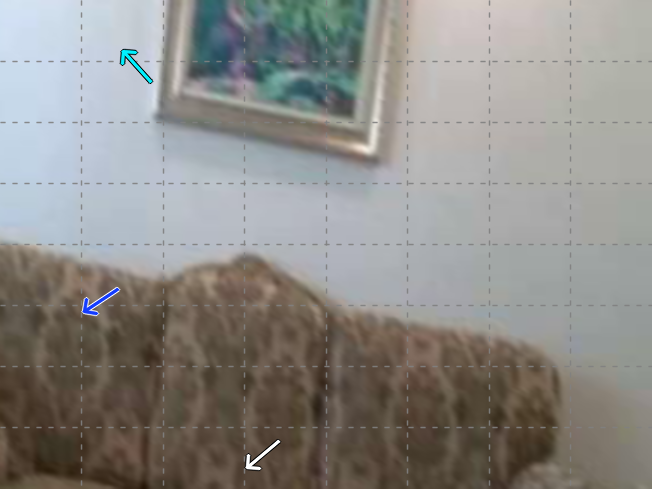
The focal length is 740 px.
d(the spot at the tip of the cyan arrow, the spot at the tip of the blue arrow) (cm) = 77
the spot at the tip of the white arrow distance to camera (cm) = 227
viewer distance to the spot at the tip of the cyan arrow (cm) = 264
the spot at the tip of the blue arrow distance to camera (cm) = 228
